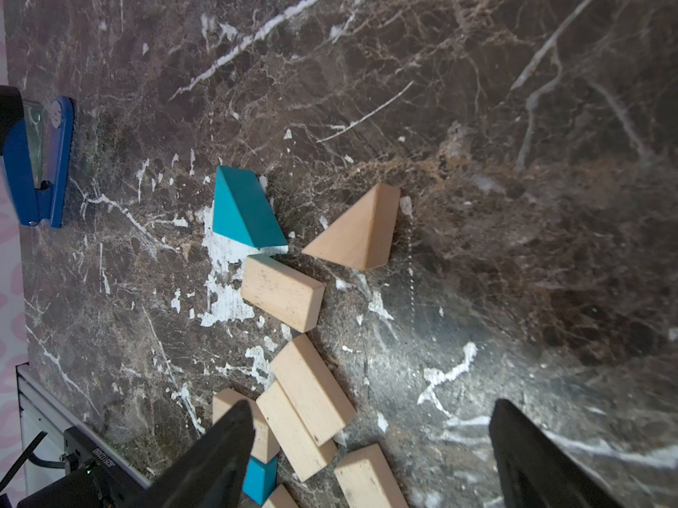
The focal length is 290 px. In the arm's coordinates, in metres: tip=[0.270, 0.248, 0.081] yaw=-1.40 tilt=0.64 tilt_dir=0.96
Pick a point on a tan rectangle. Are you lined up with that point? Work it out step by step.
Tan rectangle: pixel (276, 288)
Spot straight below the gripper: (431, 350)
Error right in the image ≈ -0.098 m
Error up in the image ≈ 0.027 m
Image right, in the arm's axes = (cos(yaw), sin(yaw)) = (cos(-1.40), sin(-1.40)) = (0.170, -0.985)
Image up, in the arm's axes = (-sin(yaw), cos(yaw)) = (0.985, 0.170)
Move = error right × image right + error up × image up = -0.098 × (0.170, -0.985) + 0.027 × (0.985, 0.170) = (0.010, 0.101) m
Goal = tip + move = (0.270, 0.248) + (0.010, 0.101) = (0.280, 0.349) m
Distance to move = √(0.010² + 0.101²) = 0.101 m
Lined up (within 0.02 m)? 0.101 ≥ 0.02, so no
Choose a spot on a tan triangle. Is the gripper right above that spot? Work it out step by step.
Tan triangle: pixel (355, 242)
Spot straight below the gripper: (431, 350)
Error right in the image ≈ -0.029 m
Error up in the image ≈ 0.055 m
Image right, in the arm's axes = (cos(yaw), sin(yaw)) = (cos(-1.40), sin(-1.40)) = (0.170, -0.985)
Image up, in the arm's axes = (-sin(yaw), cos(yaw)) = (0.985, 0.170)
Move = error right × image right + error up × image up = -0.029 × (0.170, -0.985) + 0.055 × (0.985, 0.170) = (0.049, 0.038) m
Goal = tip + move = (0.270, 0.248) + (0.049, 0.038) = (0.319, 0.286) m
Distance to move = √(0.049² + 0.038²) = 0.062 m
Lined up (within 0.02 m)? 0.062 ≥ 0.02, so no
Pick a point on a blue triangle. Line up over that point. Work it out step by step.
Blue triangle: pixel (245, 221)
Spot straight below the gripper: (431, 350)
Error right in the image ≈ -0.108 m
Error up in the image ≈ 0.067 m
Image right, in the arm's axes = (cos(yaw), sin(yaw)) = (cos(-1.40), sin(-1.40)) = (0.170, -0.985)
Image up, in the arm's axes = (-sin(yaw), cos(yaw)) = (0.985, 0.170)
Move = error right × image right + error up × image up = -0.108 × (0.170, -0.985) + 0.067 × (0.985, 0.170) = (0.048, 0.118) m
Goal = tip + move = (0.270, 0.248) + (0.048, 0.118) = (0.318, 0.366) m
Distance to move = √(0.048² + 0.118²) = 0.127 m
Already lined up (within 0.02 m)? 0.127 ≥ 0.02, so no
